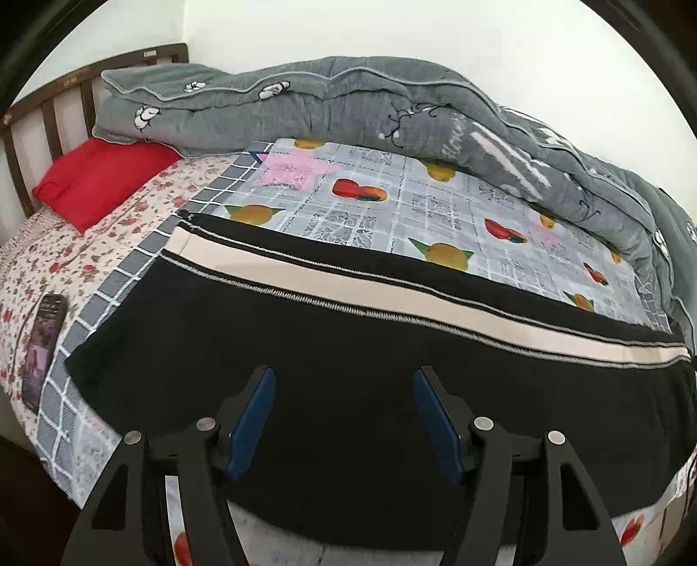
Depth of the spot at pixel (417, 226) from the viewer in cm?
32.9
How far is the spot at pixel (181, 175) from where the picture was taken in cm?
39.3
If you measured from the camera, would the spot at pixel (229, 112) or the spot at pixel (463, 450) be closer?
spot at pixel (463, 450)
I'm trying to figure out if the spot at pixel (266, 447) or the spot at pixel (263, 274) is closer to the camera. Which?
spot at pixel (266, 447)
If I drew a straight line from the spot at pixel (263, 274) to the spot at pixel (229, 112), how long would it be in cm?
42.2
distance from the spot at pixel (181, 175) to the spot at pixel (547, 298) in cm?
60.7
